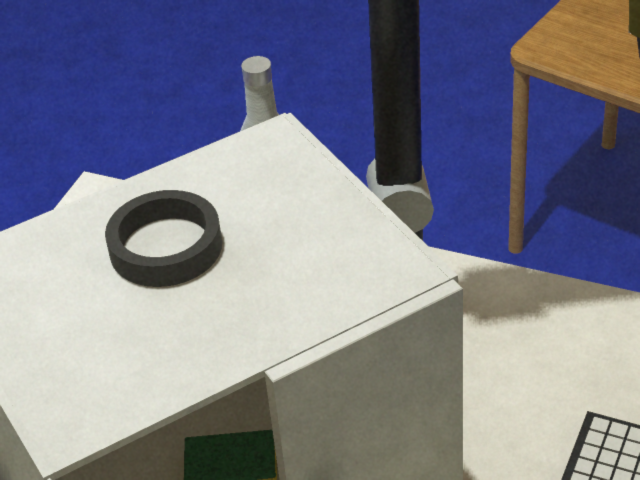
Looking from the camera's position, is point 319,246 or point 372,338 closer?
point 372,338

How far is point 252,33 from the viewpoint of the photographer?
3.338 meters

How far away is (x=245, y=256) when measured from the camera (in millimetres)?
1201

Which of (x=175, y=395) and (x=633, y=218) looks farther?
(x=633, y=218)

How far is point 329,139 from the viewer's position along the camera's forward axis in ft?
9.889

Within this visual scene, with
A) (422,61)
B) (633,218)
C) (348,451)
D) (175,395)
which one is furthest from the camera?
(422,61)

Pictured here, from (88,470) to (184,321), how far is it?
350 millimetres

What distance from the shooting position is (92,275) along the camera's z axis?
1.196 metres

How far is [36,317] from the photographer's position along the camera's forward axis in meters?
1.163

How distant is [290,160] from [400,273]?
0.185 m

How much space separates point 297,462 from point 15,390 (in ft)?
0.791

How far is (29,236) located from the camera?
48.80 inches

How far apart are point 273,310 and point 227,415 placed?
0.348 m

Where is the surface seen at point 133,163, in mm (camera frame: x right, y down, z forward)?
(-401, -164, 2999)

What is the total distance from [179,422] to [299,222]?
1.118 feet

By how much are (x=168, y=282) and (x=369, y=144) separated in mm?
1846

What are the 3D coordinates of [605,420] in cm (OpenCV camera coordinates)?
(29.1, 18.4, 142.0)

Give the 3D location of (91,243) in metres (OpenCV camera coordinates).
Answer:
(-0.201, 0.003, 1.227)

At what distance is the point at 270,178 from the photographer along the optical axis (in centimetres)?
127.7

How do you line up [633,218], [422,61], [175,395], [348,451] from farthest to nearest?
[422,61] > [633,218] > [348,451] > [175,395]

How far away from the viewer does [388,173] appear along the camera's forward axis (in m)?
1.431

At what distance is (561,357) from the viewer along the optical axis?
1.511 metres

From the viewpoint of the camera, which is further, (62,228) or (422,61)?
(422,61)
